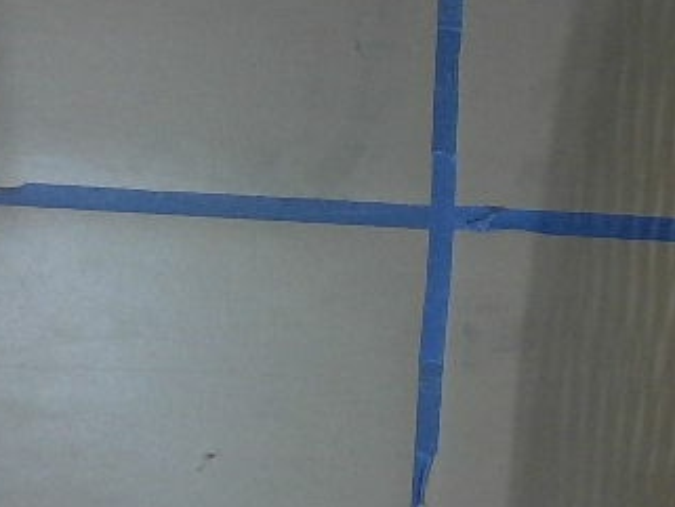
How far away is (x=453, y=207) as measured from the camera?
395 millimetres

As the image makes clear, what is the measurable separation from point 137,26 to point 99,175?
6.3cm

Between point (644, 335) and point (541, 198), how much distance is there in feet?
0.234

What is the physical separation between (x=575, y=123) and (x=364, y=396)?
0.143m

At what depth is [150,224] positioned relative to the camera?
1.351 ft

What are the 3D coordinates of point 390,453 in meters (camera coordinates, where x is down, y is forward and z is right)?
(0.085, 0.419, 0.023)

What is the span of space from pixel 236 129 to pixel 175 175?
0.032 m

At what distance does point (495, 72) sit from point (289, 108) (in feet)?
0.276

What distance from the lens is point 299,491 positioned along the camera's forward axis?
427mm

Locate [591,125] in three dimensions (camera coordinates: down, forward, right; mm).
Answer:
(-51, 382, 101)

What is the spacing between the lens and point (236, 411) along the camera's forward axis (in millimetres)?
423

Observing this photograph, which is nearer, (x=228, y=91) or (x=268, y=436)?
(x=228, y=91)

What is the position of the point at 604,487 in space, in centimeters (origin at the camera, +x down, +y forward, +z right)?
(9.9, 41.0, 11.3)

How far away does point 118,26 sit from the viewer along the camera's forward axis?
0.397m

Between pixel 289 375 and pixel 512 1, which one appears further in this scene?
pixel 289 375

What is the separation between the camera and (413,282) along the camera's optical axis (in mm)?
403

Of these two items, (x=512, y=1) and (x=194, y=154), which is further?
(x=194, y=154)

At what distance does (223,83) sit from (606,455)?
221mm

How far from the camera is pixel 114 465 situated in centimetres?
43.4

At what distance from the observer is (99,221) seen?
0.414 m

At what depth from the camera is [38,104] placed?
16.05 inches
